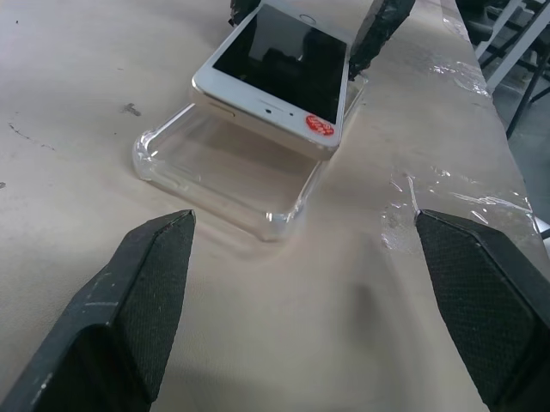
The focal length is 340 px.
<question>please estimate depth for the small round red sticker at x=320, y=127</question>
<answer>It's about 12.4 centimeters away.</answer>
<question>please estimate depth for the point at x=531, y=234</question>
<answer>It's about 14.5 centimeters away.</answer>
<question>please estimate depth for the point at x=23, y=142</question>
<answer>It's about 10.8 centimeters away.</answer>
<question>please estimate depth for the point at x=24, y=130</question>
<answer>It's about 11.1 centimeters away.</answer>
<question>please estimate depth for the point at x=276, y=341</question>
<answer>It's about 9.3 centimeters away.</answer>
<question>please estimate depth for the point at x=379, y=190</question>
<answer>It's about 13.9 centimeters away.</answer>
